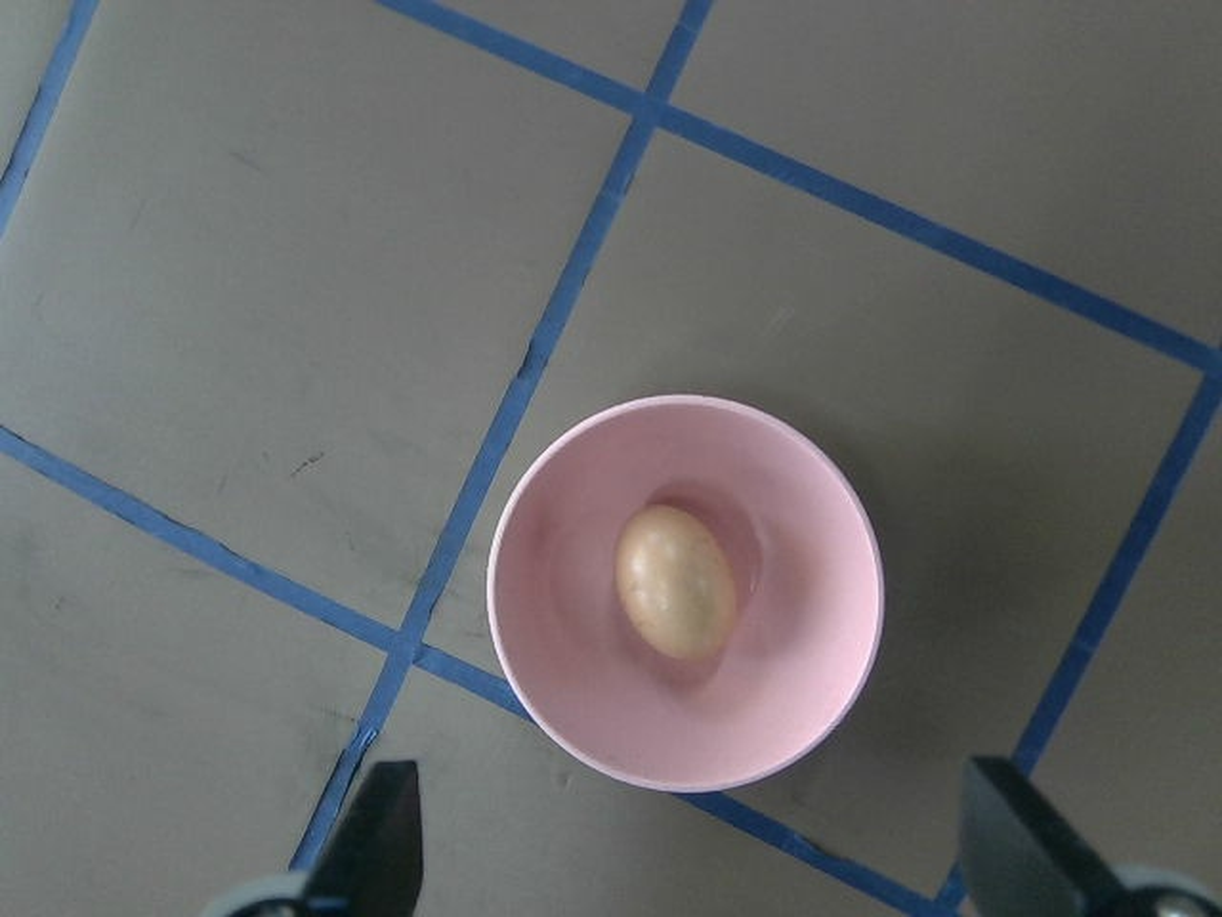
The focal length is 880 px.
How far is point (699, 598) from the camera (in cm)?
33.0
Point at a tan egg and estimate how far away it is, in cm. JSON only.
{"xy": [673, 568], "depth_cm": 33.3}
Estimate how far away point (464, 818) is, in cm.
36.6
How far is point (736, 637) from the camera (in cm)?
34.4
